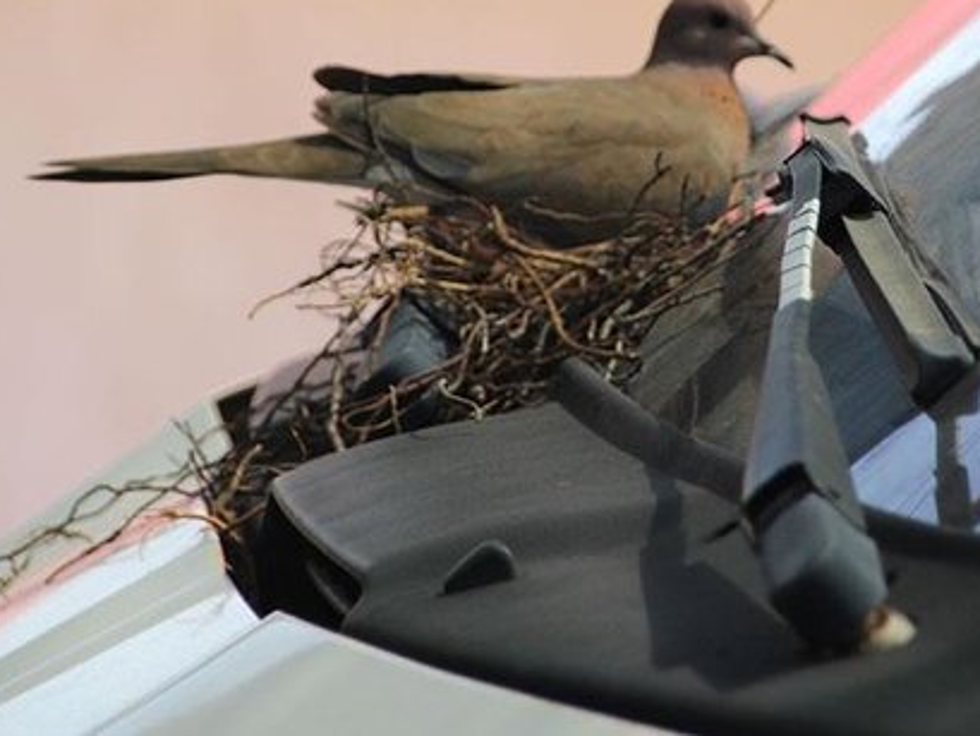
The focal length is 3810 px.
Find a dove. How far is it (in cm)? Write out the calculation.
Location: (518, 133)
Opposite edges: (37, 176), (784, 61)
Apparent size = √((784 - 37)² + (176 - 61)²) = 756 px
Real size ≈ 26.6 cm
Distance from the camera = focal length · real size / apparent size = 3810 · 26.6 / 756 = 134.1 cm
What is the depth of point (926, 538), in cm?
93.3
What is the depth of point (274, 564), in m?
1.10
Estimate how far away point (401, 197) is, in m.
1.35
